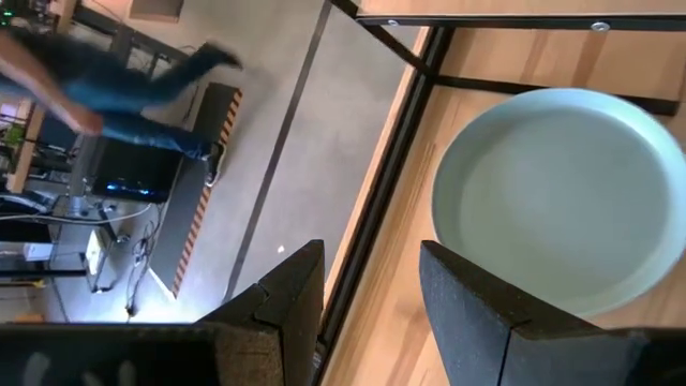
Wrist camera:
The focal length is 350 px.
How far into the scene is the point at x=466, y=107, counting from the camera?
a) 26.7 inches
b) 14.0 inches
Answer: b
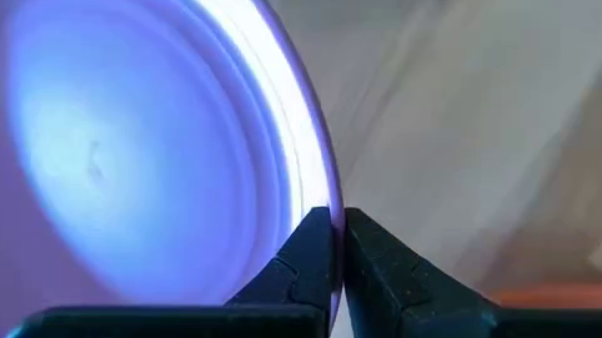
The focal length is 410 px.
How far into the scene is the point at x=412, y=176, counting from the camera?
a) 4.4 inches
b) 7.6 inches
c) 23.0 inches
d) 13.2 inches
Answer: b
